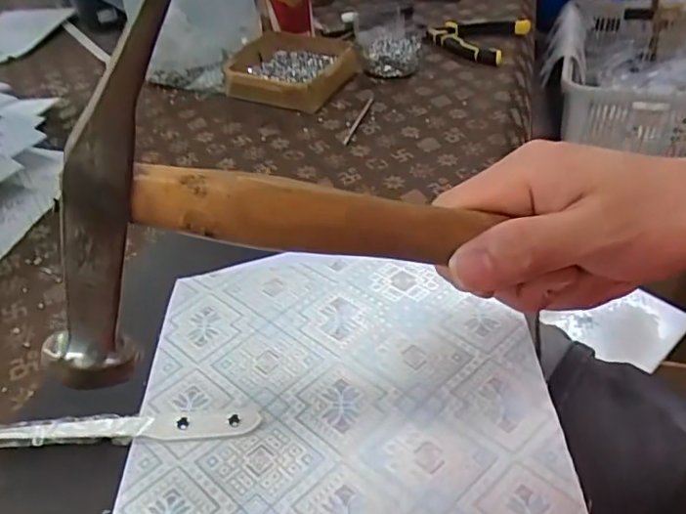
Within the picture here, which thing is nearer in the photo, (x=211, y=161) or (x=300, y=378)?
(x=300, y=378)

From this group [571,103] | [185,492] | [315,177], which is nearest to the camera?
[185,492]

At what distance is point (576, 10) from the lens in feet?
5.977

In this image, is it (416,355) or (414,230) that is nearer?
(414,230)

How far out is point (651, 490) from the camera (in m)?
0.453

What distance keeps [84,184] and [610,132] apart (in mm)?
1673

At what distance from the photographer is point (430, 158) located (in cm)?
58.7

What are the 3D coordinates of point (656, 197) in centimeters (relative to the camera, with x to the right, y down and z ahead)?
(12.6, -2.4, 23.1)

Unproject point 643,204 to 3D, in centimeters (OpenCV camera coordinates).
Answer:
(12.0, -2.1, 22.8)

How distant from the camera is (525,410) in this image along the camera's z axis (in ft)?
1.193

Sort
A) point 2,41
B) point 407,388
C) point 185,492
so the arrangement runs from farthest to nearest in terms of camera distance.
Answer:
1. point 2,41
2. point 407,388
3. point 185,492

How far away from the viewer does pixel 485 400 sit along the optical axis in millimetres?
370

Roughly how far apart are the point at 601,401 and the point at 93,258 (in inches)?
17.11

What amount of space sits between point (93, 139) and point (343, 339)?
270mm

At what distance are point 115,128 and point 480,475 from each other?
27.7 cm

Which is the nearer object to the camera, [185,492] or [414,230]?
[414,230]

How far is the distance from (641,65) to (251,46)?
1.654m

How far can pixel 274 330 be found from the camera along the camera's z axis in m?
0.418

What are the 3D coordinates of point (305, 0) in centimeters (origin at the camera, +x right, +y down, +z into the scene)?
(-5.0, -33.9, 75.7)

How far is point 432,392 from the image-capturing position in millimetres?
372

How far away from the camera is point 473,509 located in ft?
1.050

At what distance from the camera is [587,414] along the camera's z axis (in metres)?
0.472

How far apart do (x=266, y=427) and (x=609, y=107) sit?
4.888 feet
